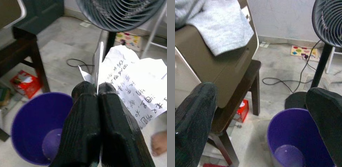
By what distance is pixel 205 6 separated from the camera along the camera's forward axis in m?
0.32

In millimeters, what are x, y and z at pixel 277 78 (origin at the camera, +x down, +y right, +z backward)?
(-43, 166, -1233)

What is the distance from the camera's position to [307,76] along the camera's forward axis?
48.97 inches

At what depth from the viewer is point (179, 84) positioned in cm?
32.4

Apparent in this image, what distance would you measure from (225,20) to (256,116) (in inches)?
29.59

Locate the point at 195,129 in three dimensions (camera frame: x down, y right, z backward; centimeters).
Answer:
(2.1, -2.9, -6.4)

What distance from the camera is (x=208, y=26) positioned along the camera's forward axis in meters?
0.29

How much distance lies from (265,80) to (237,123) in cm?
45.3

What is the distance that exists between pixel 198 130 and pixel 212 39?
0.26m

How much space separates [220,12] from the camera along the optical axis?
0.32 m

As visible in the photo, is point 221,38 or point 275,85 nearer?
point 221,38

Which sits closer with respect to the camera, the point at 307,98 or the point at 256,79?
the point at 307,98

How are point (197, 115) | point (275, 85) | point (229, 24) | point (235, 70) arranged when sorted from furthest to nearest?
1. point (275, 85)
2. point (235, 70)
3. point (229, 24)
4. point (197, 115)

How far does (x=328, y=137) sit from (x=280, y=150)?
806 mm

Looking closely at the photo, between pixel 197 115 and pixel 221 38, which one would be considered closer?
pixel 197 115

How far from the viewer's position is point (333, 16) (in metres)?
0.51

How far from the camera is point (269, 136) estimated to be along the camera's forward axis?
60.0 centimetres

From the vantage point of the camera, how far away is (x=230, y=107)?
0.50 m

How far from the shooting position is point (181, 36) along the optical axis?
0.25 m

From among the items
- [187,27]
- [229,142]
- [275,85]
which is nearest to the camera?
[187,27]

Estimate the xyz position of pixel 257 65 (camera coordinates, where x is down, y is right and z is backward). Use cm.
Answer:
(-8.5, -0.5, -67.2)

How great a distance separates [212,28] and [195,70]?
3.86 inches

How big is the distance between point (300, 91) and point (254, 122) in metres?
0.44
